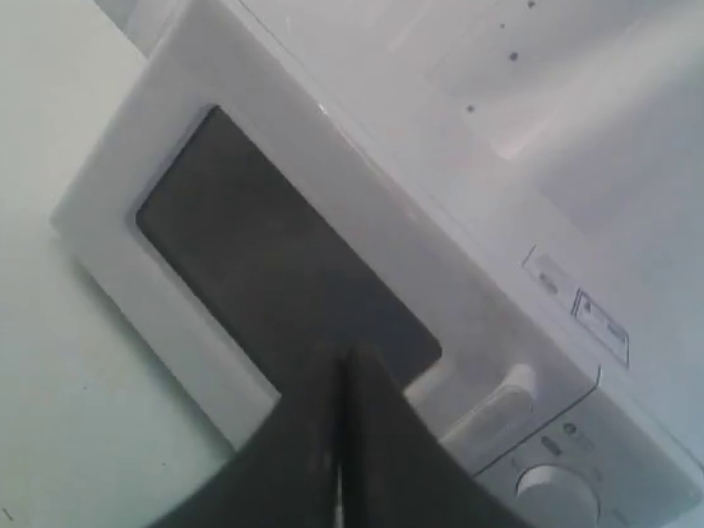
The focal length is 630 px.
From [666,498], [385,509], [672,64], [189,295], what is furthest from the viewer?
[672,64]

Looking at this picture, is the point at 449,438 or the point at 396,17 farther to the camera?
the point at 396,17

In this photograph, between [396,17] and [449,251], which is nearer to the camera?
[449,251]

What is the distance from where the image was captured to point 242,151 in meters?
0.426

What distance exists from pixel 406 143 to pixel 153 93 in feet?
0.608

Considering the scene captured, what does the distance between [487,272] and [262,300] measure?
166 millimetres

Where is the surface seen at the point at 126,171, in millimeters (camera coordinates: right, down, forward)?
(-172, -71, 475)

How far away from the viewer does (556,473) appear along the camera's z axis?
1.235 feet

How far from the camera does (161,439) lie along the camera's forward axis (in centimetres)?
48.0

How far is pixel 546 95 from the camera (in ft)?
2.464

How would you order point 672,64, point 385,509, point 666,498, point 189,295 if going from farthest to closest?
point 672,64
point 189,295
point 666,498
point 385,509

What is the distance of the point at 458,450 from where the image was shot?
0.388m

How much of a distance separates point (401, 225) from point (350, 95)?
0.116 metres

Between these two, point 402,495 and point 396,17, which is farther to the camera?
point 396,17

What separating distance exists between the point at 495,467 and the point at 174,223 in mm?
281

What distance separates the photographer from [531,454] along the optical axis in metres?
0.386

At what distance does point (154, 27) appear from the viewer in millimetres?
962

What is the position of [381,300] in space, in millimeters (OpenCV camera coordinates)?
(19, 23, 406)

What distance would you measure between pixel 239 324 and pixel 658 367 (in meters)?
0.308

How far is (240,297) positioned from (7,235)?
217 millimetres

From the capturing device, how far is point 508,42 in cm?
75.8

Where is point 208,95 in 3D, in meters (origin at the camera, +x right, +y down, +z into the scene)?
(-0.098, -0.115, 0.422)

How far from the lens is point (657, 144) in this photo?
708mm
